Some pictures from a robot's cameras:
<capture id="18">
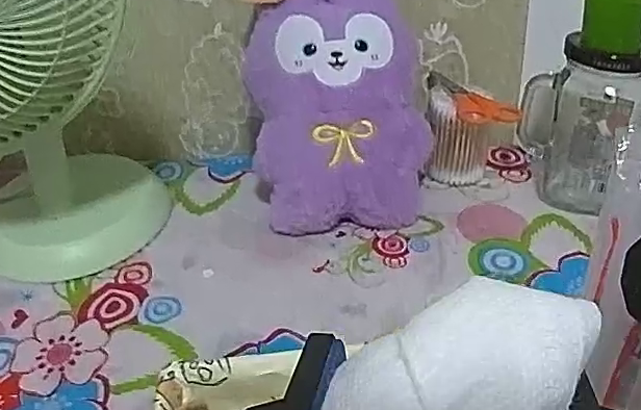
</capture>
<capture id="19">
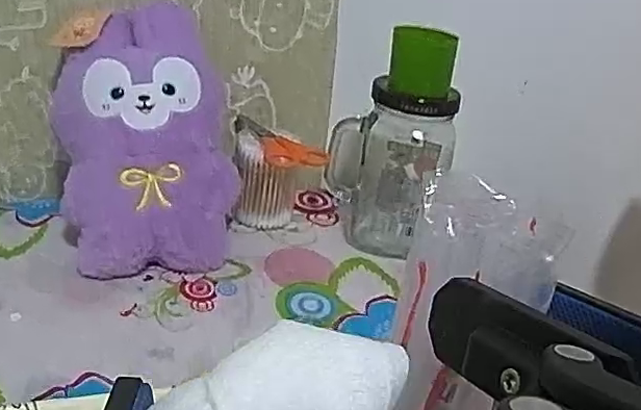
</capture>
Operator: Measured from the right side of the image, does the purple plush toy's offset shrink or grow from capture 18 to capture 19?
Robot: grow
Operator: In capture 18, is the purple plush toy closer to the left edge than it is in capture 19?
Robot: no
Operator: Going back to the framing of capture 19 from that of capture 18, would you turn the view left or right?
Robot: right
